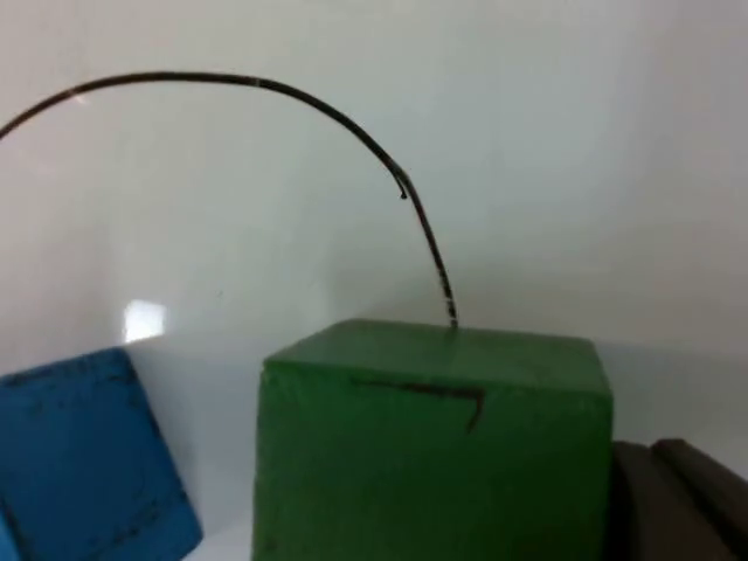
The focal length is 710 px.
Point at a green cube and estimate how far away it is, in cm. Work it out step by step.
Pixel: (414, 443)
Edges: (258, 440), (610, 440)
Apparent span = 610 - 258 = 352 px
Real span ≈ 4.9 cm
Depth = focal length · real span / apparent span = 710 · 4.9 / 352 = 9.9 cm
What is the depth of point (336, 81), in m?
0.15
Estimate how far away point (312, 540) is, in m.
0.10
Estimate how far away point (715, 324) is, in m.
0.14
